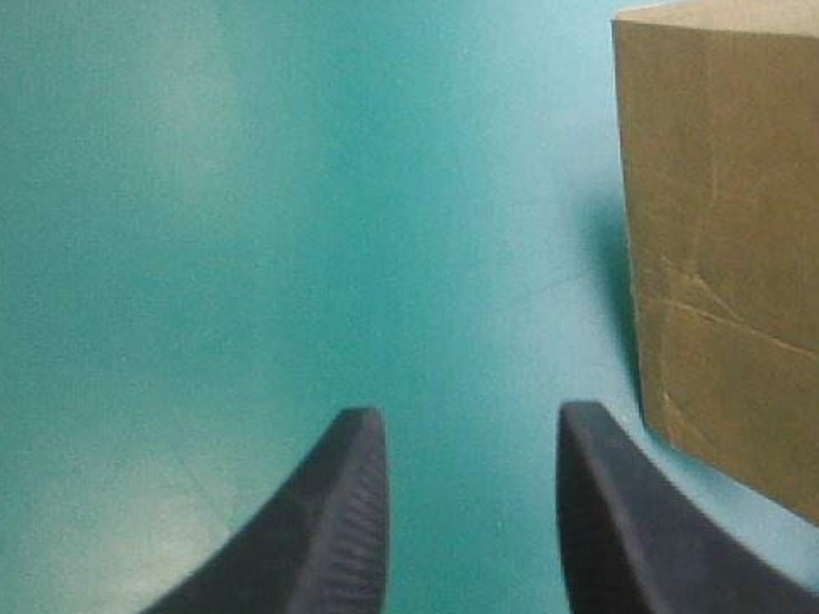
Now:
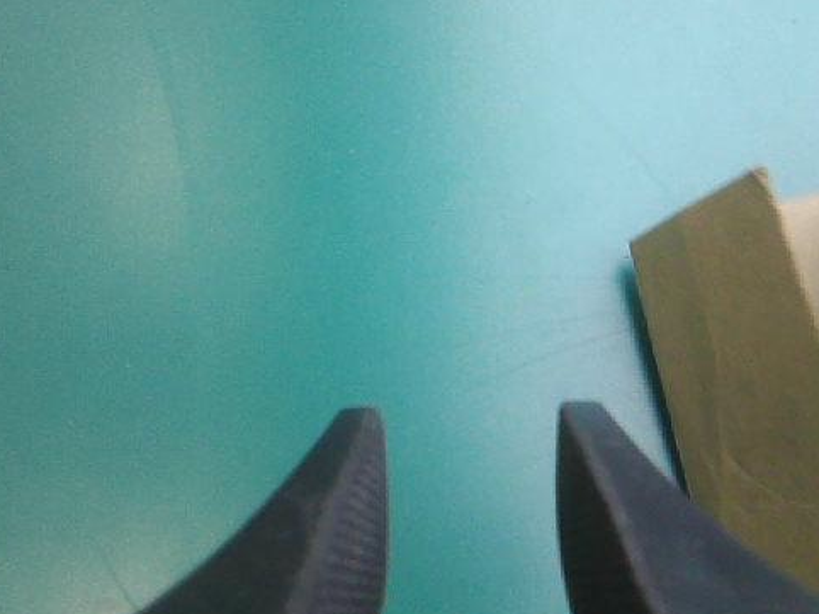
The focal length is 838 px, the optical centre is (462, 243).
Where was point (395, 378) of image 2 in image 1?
[441, 293]
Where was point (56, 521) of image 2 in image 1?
[134, 417]
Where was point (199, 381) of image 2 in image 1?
[260, 294]
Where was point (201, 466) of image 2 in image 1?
[264, 371]
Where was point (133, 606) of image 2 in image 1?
[205, 493]
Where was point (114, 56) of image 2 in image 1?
out of view
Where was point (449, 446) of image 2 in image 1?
[492, 356]
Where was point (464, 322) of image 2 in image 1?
[507, 242]
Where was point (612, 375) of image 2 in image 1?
hidden
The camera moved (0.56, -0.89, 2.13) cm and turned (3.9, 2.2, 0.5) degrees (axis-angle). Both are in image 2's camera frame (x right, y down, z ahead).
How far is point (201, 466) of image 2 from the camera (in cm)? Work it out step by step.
In image 1: (264, 371)
Lens distortion: small
Corrected for the turn = (264, 371) rotated by (-3.9, -2.2, -0.5) degrees = (228, 434)
Shift in y = 434 - 466 = -32 px
Pixels from centre = 434 - 243 = 191 px
Depth = (focal length × move down - pixels from centre × move ahead) / shift = (838 × (-0.89) - 191 × 2.13) / (-32) = (-745.82 - 406.83) / (-32) = -1152.65 / (-32) = 36.0 cm
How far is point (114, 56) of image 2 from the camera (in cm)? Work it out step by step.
In image 1: out of view, so can't triangulate
Depth by eye ≈ 43.1 cm
